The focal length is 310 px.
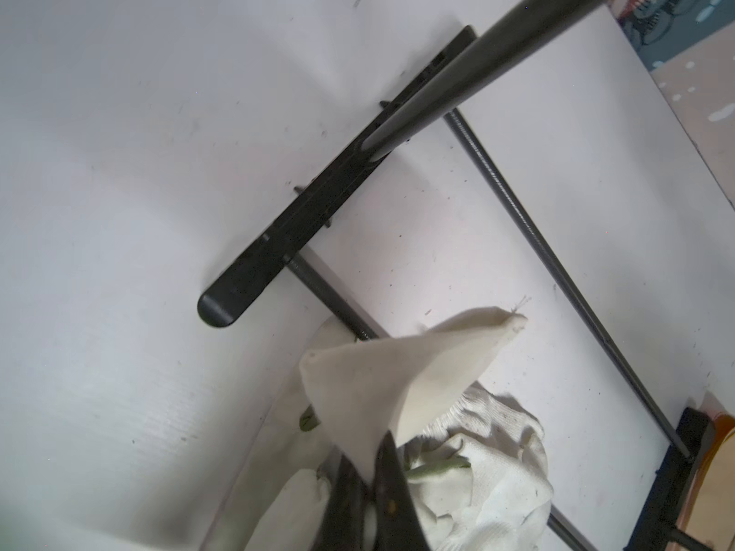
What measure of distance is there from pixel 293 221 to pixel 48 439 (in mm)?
193

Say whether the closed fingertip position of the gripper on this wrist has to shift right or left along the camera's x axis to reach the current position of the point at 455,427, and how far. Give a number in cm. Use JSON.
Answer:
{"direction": "right", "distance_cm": 7.5}

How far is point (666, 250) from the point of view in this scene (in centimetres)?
43.2

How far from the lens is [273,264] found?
0.210 m

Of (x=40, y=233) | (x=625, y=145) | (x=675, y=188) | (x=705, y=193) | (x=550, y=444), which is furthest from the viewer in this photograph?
(x=705, y=193)

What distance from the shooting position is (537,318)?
34.0cm

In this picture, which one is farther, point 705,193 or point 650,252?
point 705,193

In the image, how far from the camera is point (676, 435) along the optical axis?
0.424 m

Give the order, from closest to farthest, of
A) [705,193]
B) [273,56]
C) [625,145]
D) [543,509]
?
1. [273,56]
2. [543,509]
3. [625,145]
4. [705,193]

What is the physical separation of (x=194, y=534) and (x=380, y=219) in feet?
0.843

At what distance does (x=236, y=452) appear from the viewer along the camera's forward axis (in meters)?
0.227

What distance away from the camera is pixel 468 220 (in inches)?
11.90

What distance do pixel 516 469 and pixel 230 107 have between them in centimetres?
36.0

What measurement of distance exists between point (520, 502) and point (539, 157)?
0.317 metres

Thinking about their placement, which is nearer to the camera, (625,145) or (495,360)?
(495,360)

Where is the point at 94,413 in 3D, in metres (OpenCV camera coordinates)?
(-0.173, 0.082, 0.194)

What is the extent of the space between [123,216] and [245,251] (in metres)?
0.079

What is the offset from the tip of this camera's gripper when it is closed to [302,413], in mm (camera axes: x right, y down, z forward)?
(-47, 47, 137)

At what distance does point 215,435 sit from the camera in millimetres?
221

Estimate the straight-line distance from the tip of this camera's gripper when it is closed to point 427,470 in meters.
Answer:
0.173

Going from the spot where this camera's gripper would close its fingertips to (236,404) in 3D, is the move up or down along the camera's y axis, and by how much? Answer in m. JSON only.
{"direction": "down", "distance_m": 0.039}

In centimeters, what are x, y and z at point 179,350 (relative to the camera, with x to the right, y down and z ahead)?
(-12.9, 4.8, 21.1)

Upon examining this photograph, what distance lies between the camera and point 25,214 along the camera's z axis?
0.588ft

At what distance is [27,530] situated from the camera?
18.4 cm

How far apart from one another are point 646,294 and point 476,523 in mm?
356

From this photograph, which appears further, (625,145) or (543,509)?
(625,145)

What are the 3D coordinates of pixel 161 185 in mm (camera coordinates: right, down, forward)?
(-139, -57, 205)
